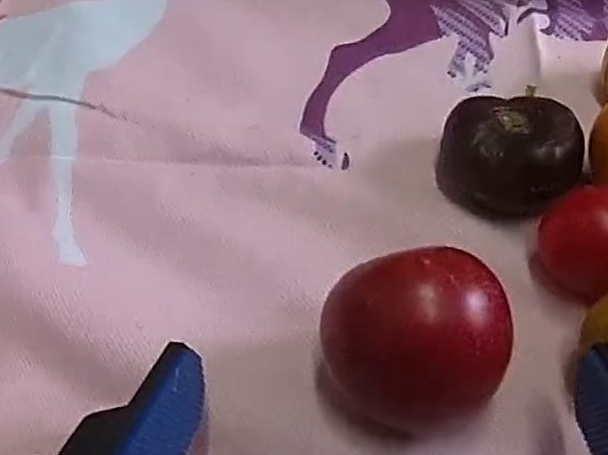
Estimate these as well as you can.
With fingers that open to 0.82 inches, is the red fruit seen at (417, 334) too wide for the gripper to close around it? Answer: yes
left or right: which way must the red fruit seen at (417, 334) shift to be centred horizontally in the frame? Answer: left
